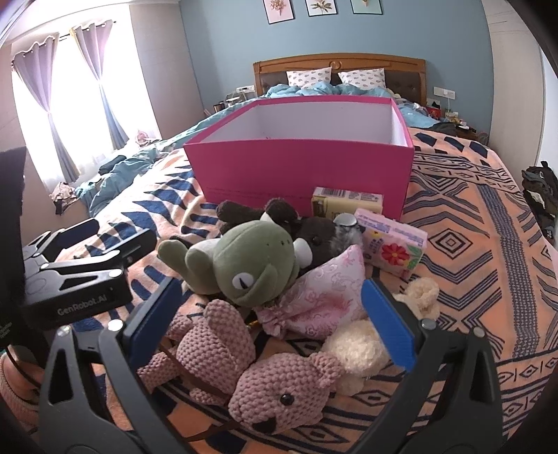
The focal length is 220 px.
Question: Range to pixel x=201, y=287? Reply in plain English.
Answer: It's about 17.1 cm away.

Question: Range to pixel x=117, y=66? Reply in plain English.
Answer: It's about 150.4 cm away.

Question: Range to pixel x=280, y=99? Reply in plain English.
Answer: It's about 35.7 cm away.

